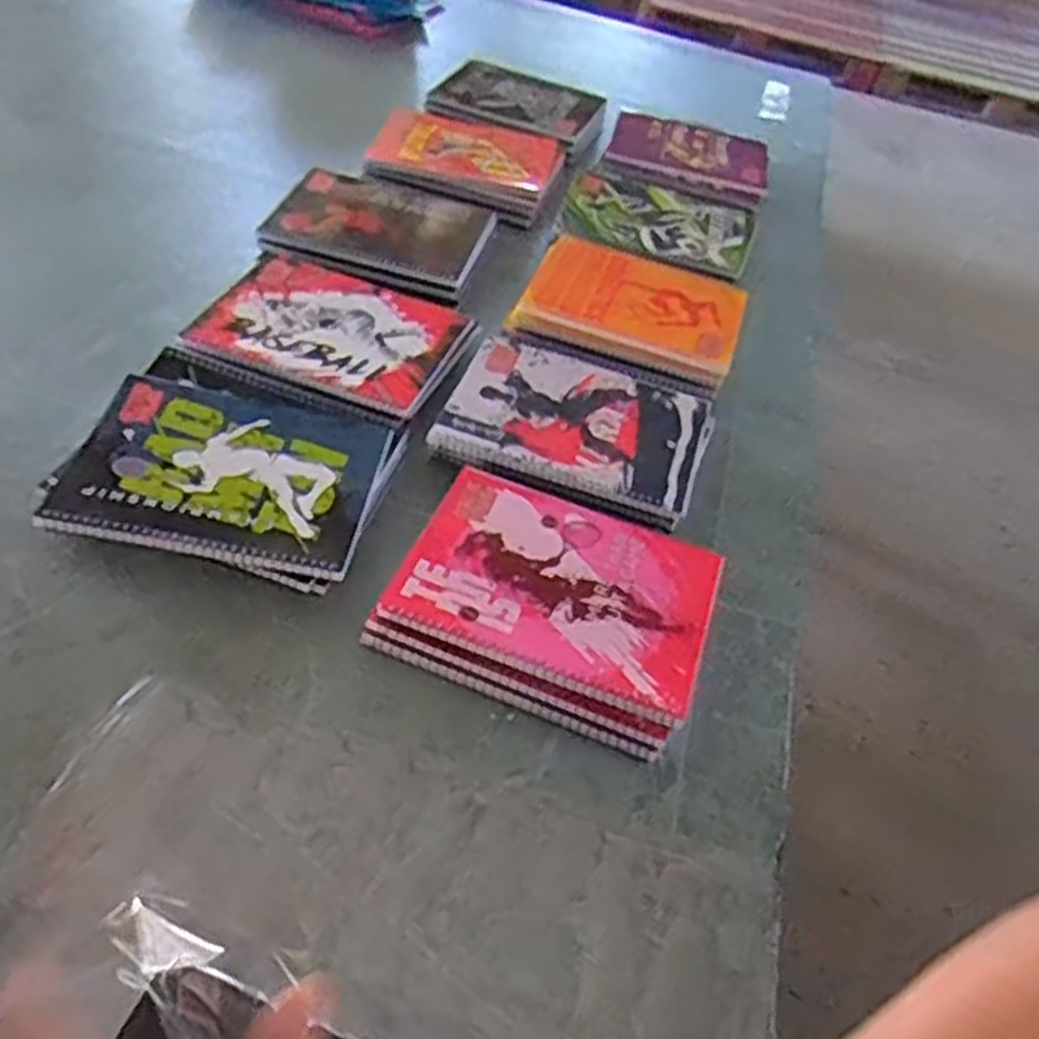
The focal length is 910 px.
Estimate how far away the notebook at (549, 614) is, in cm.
59.9
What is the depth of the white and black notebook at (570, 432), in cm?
73.1
